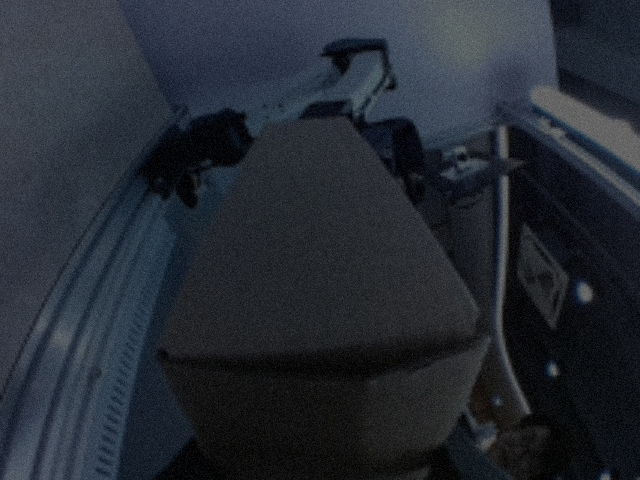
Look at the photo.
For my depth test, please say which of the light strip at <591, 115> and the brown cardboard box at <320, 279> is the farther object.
The light strip
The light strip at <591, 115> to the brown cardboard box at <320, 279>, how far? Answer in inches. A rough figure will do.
Around 29 inches
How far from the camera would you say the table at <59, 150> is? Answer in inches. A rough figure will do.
Around 12 inches
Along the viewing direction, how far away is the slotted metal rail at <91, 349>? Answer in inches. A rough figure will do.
Around 11 inches
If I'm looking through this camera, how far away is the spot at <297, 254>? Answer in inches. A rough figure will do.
Around 3 inches
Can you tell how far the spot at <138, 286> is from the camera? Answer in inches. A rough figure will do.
Around 15 inches
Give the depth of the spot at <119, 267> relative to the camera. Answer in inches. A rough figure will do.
Around 14 inches
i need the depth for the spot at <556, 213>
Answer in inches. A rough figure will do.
Around 127 inches
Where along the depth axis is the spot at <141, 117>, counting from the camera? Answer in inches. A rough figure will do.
Around 20 inches
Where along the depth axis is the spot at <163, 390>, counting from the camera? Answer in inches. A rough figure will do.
Around 14 inches
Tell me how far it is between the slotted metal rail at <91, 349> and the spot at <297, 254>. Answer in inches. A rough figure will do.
Around 12 inches
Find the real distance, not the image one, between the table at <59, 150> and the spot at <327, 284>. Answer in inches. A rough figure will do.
Around 15 inches
